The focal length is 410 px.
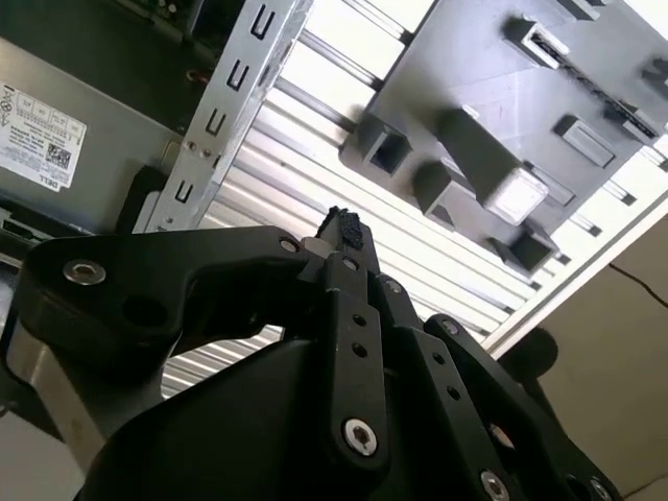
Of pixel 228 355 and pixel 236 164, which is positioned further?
pixel 228 355

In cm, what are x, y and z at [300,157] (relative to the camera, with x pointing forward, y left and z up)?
(35.9, 2.8, 8.0)

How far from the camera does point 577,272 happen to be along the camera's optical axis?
43.2 centimetres

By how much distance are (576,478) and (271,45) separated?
16.3 cm

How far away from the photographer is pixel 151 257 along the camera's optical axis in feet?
0.263

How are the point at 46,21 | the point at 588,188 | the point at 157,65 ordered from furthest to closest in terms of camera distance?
the point at 588,188 → the point at 157,65 → the point at 46,21

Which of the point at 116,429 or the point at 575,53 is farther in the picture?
the point at 575,53

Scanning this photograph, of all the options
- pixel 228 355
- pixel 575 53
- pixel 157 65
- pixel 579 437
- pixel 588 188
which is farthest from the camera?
pixel 579 437

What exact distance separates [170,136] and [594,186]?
35.6 cm

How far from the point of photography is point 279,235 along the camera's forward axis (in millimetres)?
111

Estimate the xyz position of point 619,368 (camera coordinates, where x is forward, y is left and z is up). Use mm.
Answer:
(1682, -1180, -491)

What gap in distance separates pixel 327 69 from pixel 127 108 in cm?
17.8

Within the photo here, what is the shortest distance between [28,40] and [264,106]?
0.174m

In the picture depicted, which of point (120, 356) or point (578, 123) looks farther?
point (578, 123)

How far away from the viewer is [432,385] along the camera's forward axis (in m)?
0.082

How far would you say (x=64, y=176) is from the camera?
0.204 m

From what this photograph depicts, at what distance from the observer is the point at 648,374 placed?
1.704 metres

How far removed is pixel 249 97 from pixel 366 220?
0.764ft

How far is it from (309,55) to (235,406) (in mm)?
304

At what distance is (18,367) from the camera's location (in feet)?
0.235

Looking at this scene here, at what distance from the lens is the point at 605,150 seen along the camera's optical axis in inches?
13.47

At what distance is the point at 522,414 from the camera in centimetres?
9.0

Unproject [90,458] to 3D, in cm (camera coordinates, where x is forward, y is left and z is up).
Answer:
(6.1, 3.6, -3.1)
